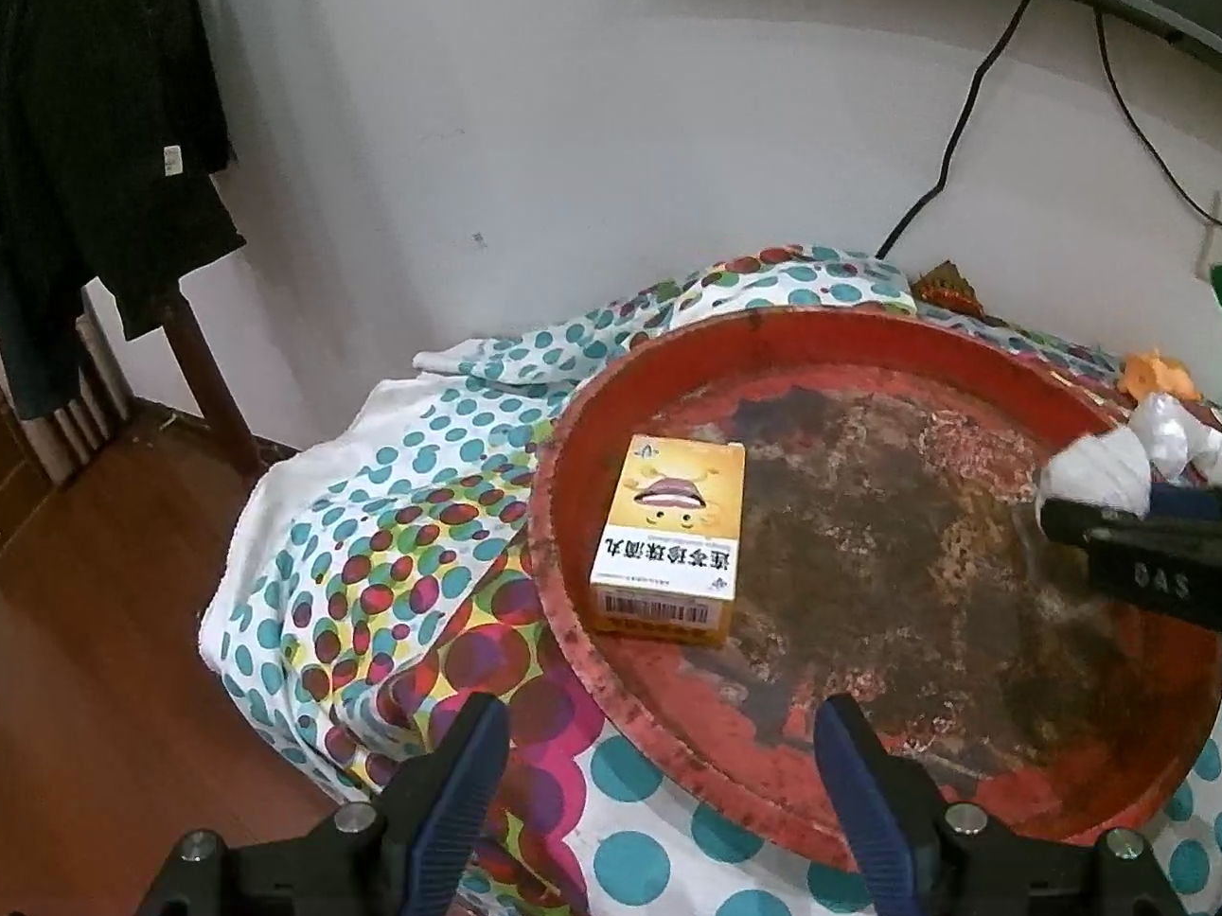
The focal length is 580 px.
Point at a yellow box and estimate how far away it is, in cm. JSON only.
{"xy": [666, 554], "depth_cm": 20.7}
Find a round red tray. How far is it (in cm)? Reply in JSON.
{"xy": [897, 572], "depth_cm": 24.0}
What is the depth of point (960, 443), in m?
0.300
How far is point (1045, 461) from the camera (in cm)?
29.0
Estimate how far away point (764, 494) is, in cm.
27.3
